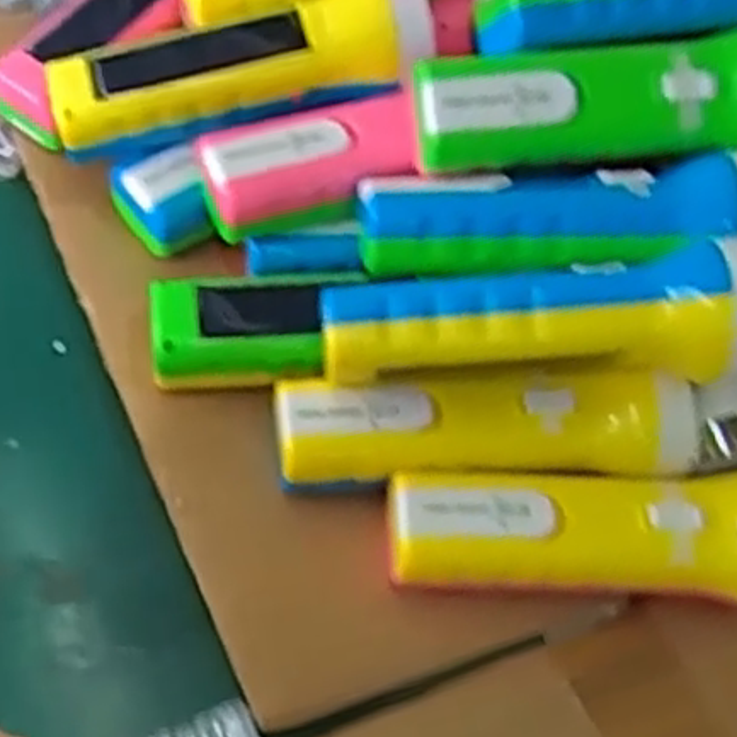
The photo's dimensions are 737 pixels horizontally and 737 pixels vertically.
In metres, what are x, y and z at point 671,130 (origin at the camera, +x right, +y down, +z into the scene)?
(0.118, -0.092, 0.445)

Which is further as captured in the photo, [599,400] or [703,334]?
[599,400]

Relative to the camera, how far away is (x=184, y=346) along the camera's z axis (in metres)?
0.425

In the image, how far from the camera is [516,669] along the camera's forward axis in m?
0.410

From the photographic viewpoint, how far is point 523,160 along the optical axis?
0.446 meters

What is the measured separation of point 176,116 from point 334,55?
70 mm

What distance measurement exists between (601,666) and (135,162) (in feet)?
0.939

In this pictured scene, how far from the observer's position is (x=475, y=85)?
1.415ft

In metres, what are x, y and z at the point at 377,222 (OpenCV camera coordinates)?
(0.003, -0.056, 0.431)

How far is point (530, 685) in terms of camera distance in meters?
0.407

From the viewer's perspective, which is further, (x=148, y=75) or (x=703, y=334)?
(x=148, y=75)

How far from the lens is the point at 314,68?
0.461 m

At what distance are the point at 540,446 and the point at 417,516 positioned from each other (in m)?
0.061

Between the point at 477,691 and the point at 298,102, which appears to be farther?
the point at 298,102

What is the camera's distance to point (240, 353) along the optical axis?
431 mm

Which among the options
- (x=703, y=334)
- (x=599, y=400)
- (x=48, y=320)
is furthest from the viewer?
(x=48, y=320)

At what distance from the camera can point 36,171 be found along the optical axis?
50.9cm

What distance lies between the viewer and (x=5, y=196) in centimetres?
50.3

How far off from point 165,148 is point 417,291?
0.146 meters

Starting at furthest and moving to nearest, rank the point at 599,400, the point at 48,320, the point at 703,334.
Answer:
1. the point at 48,320
2. the point at 599,400
3. the point at 703,334

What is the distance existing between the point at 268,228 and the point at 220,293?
1.55 inches

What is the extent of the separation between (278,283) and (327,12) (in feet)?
0.382

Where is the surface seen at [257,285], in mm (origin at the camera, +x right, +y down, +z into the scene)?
(-45, -33, 442)
